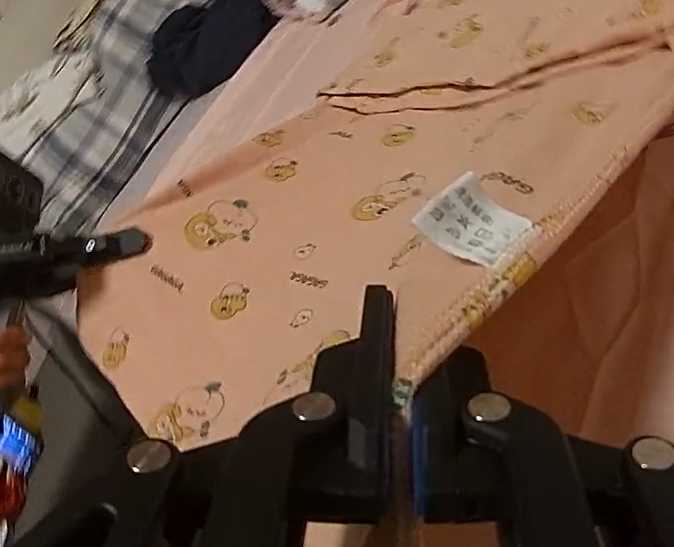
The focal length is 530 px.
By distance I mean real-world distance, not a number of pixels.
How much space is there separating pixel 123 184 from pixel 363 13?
561 millimetres

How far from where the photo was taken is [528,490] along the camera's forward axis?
67 mm

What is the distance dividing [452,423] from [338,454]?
0.020m

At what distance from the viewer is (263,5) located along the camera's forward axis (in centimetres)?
77.7

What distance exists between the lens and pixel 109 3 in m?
0.961

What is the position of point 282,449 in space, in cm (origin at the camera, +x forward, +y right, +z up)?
(7.8, -0.9, -2.7)

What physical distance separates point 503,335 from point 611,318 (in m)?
0.052

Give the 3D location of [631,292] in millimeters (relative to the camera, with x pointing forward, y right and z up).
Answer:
(200, 123, -12)

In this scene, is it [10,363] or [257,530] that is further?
[10,363]

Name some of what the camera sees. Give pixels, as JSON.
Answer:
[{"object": "white care label", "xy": [473, 226]}, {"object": "garment", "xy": [443, 139]}]

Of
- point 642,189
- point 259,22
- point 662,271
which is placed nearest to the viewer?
point 662,271

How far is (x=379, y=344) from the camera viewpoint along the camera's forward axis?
0.108 m

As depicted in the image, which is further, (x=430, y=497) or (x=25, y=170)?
(x=25, y=170)

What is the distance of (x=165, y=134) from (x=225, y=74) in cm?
17.3

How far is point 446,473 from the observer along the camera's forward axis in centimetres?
7.8

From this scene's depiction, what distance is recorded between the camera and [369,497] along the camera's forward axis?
77mm

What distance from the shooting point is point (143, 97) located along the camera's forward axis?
0.914 metres

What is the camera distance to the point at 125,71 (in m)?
0.908
